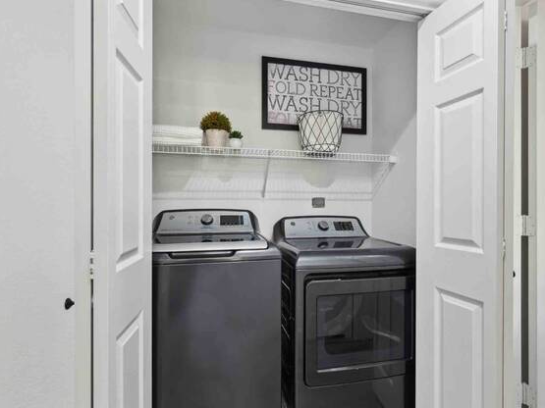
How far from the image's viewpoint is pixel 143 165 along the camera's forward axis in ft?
4.14

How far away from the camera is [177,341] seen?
59.2 inches

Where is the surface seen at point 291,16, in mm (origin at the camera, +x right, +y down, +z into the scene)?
(133, -1319, 2268)

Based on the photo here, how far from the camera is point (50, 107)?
850 mm

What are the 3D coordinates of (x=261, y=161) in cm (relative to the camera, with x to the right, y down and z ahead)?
(-7, -29, 224)

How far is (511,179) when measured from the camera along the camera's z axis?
3.85ft

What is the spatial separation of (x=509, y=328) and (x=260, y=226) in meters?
1.48

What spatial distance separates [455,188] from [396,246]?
535 mm

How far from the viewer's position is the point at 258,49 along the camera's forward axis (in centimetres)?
223

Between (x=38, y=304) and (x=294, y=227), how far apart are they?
5.04 feet

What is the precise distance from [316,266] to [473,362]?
2.49ft

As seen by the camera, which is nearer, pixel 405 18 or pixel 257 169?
pixel 405 18

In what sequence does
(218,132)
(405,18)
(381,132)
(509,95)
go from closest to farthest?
(509,95)
(405,18)
(218,132)
(381,132)

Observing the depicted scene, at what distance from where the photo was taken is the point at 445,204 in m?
1.42

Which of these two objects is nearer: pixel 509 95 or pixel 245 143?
pixel 509 95

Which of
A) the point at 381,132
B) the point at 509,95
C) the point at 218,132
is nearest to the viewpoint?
the point at 509,95

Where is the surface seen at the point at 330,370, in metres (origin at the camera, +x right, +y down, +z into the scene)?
(0.30, 0.85, 1.65)

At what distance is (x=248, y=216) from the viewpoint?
2135mm

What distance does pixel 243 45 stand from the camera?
2202mm

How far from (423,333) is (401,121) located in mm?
1277

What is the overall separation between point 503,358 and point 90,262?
57.1 inches

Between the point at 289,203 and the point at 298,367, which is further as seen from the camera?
the point at 289,203

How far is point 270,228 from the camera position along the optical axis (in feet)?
7.44
